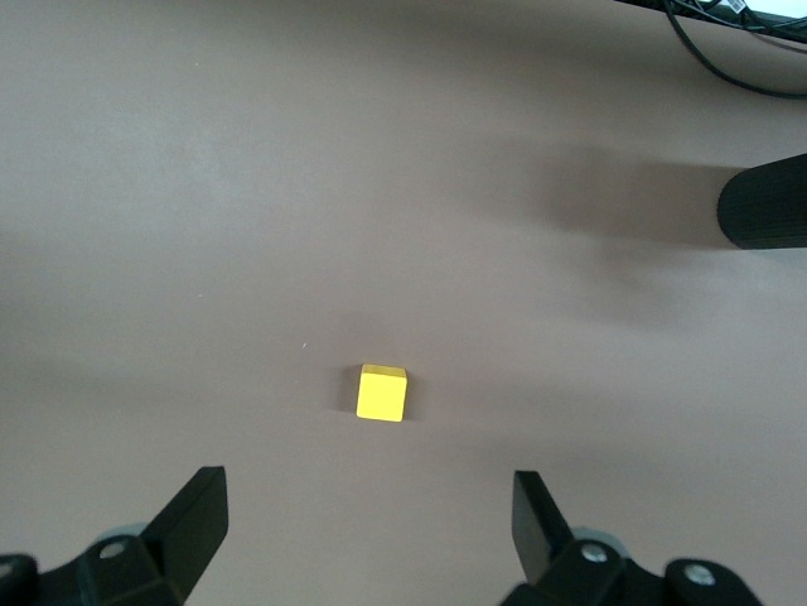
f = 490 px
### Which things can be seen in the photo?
Yellow block, dark rounded object, cables, black gripper fingers

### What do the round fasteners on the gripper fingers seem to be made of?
They seem to be made of shiny metal.

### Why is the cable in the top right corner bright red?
The cable in the top right corner isn't red; it's black.

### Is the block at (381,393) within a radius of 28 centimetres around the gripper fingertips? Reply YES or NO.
NO

